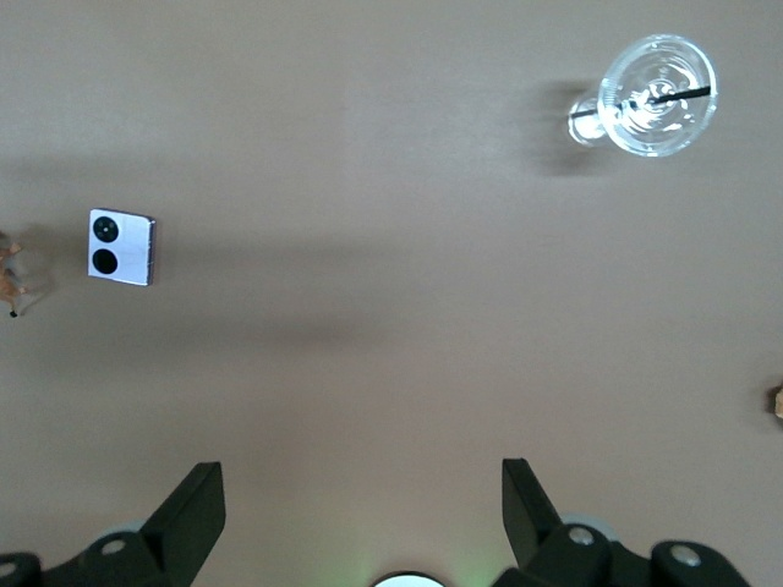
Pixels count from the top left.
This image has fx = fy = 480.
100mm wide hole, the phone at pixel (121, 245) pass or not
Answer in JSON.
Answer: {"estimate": true}
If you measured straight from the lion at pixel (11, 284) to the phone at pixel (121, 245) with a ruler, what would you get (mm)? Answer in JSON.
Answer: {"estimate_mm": 166}
